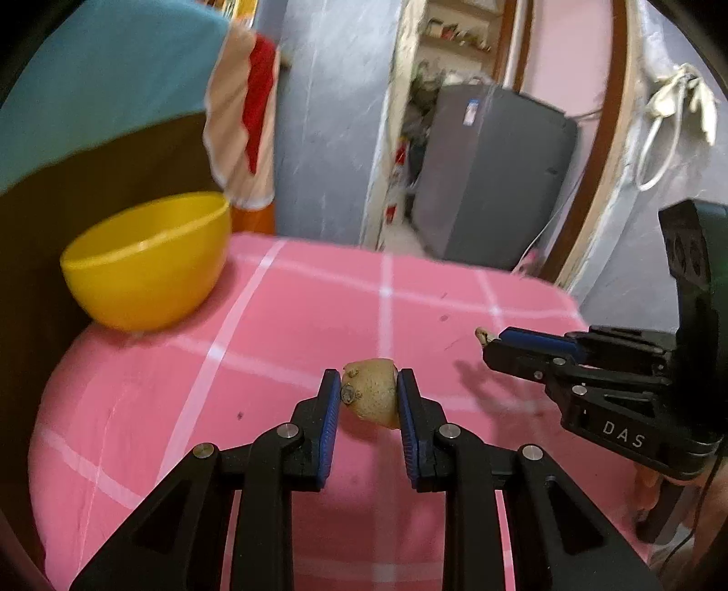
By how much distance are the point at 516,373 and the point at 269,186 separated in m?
0.436

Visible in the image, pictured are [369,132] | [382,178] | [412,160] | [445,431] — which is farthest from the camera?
[412,160]

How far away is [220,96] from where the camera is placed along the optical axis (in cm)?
21.6

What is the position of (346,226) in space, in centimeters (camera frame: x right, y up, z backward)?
(-4.6, 19.3, -65.2)

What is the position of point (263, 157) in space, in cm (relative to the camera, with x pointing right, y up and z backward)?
(-16.1, 23.6, -37.7)

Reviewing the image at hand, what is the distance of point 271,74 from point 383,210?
16.22 inches

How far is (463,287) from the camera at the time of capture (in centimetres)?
26.6

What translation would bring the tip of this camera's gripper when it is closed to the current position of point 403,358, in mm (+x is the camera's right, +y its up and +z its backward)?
(26, 0, -56)

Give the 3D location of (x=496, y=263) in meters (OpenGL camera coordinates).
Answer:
(0.606, 0.199, -1.182)

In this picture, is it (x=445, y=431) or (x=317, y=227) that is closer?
(x=445, y=431)

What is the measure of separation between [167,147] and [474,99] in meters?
1.042

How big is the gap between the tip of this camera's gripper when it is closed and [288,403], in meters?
0.047

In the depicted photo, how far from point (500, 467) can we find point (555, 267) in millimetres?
1031

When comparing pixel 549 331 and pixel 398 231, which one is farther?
pixel 398 231

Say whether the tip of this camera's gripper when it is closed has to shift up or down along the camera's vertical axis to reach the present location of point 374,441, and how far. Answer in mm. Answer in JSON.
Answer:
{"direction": "down", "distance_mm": 37}

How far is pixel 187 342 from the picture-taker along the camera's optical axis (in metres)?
0.149

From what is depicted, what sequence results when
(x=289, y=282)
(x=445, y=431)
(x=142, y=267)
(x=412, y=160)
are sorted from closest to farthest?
(x=445, y=431) → (x=142, y=267) → (x=289, y=282) → (x=412, y=160)

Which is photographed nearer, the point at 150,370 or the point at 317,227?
the point at 150,370

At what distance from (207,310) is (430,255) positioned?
3.913ft

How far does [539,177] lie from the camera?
2.949ft

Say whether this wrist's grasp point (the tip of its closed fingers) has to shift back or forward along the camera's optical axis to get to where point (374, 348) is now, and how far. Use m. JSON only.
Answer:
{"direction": "forward", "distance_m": 0.058}

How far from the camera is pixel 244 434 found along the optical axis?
0.399ft

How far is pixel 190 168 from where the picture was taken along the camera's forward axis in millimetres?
237

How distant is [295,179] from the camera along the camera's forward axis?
0.562 meters

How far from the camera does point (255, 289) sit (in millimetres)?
202

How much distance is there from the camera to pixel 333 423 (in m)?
0.091

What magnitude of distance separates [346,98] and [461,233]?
76.3 cm
